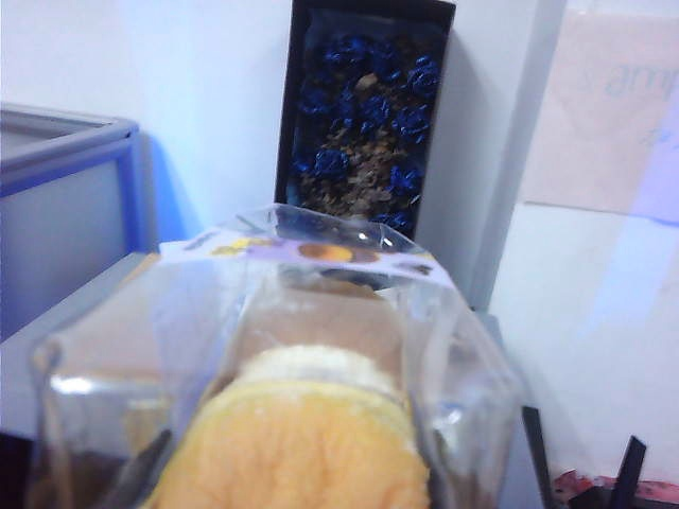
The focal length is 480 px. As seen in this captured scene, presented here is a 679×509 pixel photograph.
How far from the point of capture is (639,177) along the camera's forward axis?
55.2 centimetres

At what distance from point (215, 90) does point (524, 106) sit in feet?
1.588

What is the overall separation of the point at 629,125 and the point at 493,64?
0.796 feet

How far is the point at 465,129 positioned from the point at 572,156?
222 mm

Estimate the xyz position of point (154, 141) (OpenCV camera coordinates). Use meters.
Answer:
(-0.337, -0.196, 0.854)

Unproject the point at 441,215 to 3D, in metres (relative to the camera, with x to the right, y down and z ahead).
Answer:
(0.161, -0.062, 0.806)

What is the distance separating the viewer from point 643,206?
1.848ft

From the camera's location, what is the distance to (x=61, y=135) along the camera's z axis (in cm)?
84.5

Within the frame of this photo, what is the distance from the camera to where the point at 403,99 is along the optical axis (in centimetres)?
67.4

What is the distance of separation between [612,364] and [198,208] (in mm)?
709

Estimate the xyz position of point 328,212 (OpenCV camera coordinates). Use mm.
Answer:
(-26, -60, 718)

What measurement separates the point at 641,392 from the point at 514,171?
13.62 inches

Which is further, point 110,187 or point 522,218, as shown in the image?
point 110,187

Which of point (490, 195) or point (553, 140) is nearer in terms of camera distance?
point (553, 140)

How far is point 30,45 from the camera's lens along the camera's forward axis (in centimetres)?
82.9

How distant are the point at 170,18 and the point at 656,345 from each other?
851 millimetres

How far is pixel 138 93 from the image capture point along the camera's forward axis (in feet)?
2.714

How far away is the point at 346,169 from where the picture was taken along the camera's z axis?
70.7cm

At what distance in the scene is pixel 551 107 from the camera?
544 millimetres

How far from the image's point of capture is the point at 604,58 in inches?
20.29

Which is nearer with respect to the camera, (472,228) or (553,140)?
(553,140)
